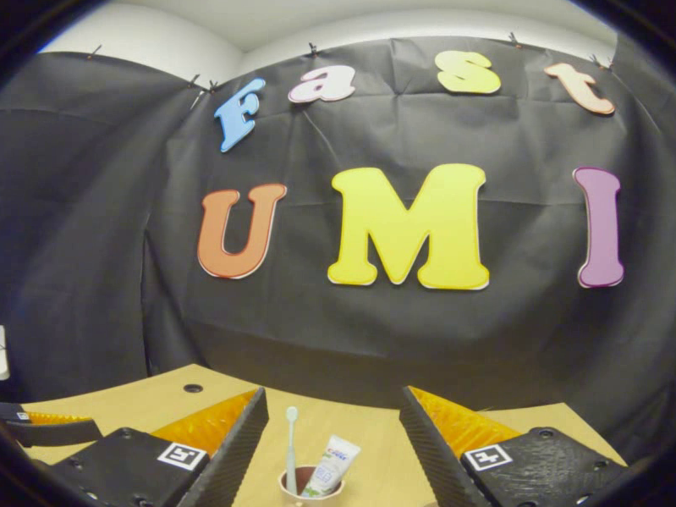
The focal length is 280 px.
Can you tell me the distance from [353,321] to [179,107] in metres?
1.363

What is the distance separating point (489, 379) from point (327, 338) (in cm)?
40.1

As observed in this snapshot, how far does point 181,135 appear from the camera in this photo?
0.981 meters

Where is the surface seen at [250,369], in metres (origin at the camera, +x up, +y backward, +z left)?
(-0.368, -0.675, 0.251)

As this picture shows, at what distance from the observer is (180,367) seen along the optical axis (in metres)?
0.760

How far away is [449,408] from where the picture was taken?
105 millimetres

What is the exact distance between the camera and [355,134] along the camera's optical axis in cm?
69.1

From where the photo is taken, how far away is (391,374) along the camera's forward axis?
55.4cm

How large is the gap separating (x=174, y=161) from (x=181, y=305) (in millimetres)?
690

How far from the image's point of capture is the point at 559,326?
421 mm

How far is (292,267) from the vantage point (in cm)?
68.2

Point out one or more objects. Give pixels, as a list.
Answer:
- toothpaste tube [334,466]
- wooden desktop [377,500]
- beige cup [312,505]
- white toothbrush [290,454]

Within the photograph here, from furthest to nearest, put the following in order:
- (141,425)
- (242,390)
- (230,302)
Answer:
1. (230,302)
2. (242,390)
3. (141,425)

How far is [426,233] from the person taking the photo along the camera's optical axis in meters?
0.575

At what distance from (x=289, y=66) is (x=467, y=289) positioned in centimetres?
114.9

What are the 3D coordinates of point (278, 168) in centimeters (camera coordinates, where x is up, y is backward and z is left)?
(29.1, -77.1, 17.8)

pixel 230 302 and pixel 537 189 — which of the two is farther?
pixel 230 302

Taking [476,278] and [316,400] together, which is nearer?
[476,278]
